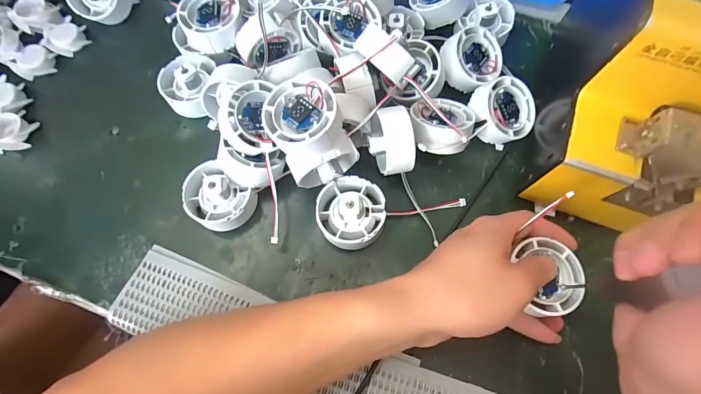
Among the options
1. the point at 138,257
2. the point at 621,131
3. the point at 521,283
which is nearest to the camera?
the point at 521,283

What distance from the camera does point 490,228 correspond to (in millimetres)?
237

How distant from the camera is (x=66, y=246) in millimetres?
300

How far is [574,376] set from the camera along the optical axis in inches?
10.43

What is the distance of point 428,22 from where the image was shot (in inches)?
14.00

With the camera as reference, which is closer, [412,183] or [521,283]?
[521,283]

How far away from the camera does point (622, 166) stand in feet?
0.78

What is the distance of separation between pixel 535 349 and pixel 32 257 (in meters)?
0.40

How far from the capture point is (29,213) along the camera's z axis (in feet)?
1.01

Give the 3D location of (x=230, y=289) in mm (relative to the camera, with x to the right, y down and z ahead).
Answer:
(-92, 71, 288)

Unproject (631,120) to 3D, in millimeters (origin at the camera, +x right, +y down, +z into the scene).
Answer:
(188, -51, 243)

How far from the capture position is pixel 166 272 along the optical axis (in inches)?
11.65

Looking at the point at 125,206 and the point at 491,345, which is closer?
the point at 491,345

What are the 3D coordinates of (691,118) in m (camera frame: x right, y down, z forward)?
(0.205, -0.047, 0.218)

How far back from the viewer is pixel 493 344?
27.4 centimetres

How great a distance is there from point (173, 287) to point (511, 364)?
0.856 feet

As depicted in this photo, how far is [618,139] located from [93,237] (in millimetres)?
394

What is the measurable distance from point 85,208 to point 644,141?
0.42 metres

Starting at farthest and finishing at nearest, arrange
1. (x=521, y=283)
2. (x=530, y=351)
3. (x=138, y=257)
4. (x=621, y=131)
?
(x=138, y=257), (x=530, y=351), (x=621, y=131), (x=521, y=283)

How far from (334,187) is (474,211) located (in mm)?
120

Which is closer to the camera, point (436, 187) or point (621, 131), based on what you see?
point (621, 131)

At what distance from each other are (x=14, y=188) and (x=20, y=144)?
43mm

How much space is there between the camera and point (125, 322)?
0.28 metres
